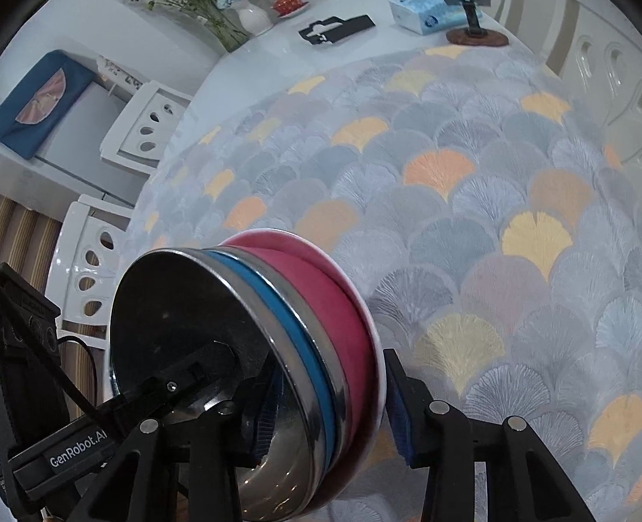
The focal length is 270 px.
- What's the camera's distance to pixel <453, 289>? [millimetres]
- 153mm
- Compute the norm of the vector from pixel <453, 289> to pixel <468, 289>. [millimetres]
- 10mm
- Pixel <500, 407> is less than 80mm from camera, true? Write 1 for yes and 0 for no.
- 0
- How long would a straight line from pixel <138, 142> to pixel <268, 197> be? [millimetres]
- 652mm
- Compare pixel <375, 514> with pixel <268, 197>: which one is closer to the camera?
- pixel <375, 514>
- Find the depth of pixel <138, 142>. [millimetres]
- 601mm
- Distance of pixel <205, 242> from the lens? [millimetres]
- 294mm
